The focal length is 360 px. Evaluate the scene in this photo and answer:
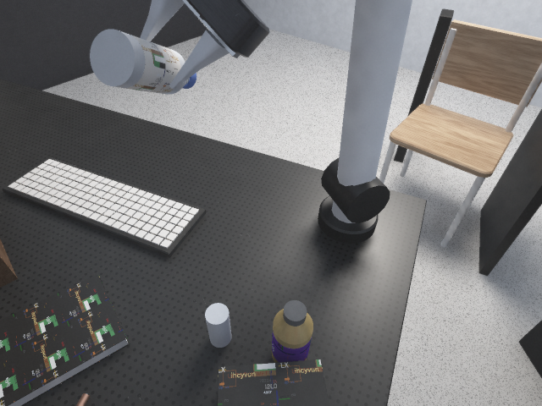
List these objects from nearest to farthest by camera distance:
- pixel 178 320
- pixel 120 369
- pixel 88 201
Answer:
pixel 120 369, pixel 178 320, pixel 88 201

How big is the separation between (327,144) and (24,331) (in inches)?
79.95

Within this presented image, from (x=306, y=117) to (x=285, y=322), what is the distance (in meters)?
2.27

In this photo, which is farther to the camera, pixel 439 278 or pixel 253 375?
pixel 439 278

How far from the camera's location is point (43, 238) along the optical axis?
693 mm

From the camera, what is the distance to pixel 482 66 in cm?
155.6

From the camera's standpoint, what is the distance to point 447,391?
1.24 m

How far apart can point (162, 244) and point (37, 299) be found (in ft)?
0.71

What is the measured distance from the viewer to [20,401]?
473 millimetres

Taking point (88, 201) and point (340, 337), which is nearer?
point (340, 337)

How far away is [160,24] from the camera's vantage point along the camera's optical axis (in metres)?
0.38

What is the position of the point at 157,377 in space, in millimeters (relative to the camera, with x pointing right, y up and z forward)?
(-163, -251, 509)

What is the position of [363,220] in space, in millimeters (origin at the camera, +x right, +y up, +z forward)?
(175, -33, 669)

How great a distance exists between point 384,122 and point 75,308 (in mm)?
565

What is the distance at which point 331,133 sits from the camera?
7.981ft

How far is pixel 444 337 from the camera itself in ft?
4.54

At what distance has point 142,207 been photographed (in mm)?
736
